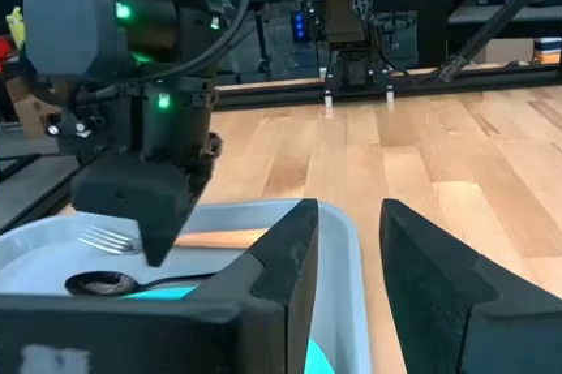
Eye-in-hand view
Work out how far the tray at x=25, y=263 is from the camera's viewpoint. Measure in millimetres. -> 411 mm from the camera.
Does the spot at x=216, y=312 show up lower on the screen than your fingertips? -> Yes.
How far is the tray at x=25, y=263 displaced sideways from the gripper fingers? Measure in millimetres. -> It comes to 290 mm left.
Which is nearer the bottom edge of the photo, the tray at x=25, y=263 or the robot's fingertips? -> The tray at x=25, y=263 is nearer the bottom of the photo than the robot's fingertips.
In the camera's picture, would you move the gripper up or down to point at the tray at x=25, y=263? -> I'd say down.
